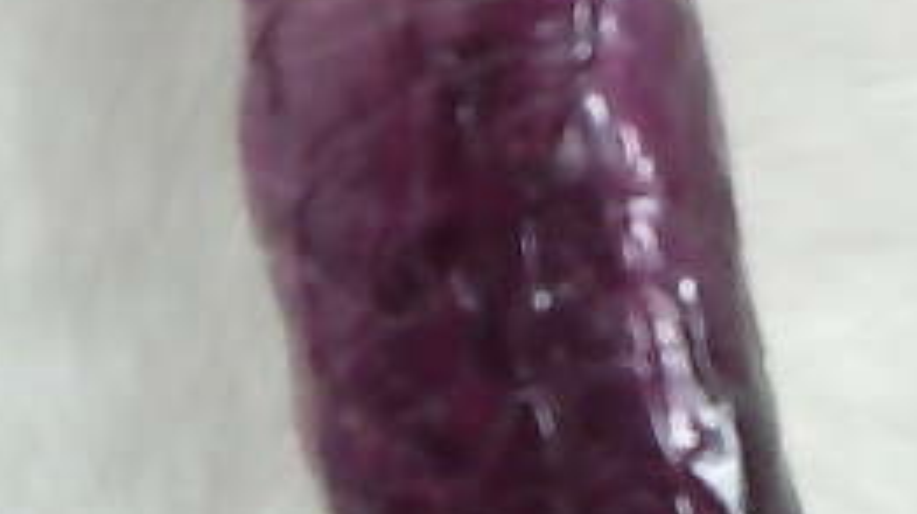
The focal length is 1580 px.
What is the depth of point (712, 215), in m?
0.11
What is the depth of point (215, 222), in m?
0.29
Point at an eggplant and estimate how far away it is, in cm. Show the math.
Position in the image: (477, 103)
Opposite edges: (300, 391), (746, 298)
Span in the image = √((746 − 300)² + (391 − 298)²) = 456 px
True span ≈ 3.3 cm
Depth = focal length × true span ÷ span in the image = 1580 × 3.3 ÷ 456 = 11.4 cm
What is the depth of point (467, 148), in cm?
11.0
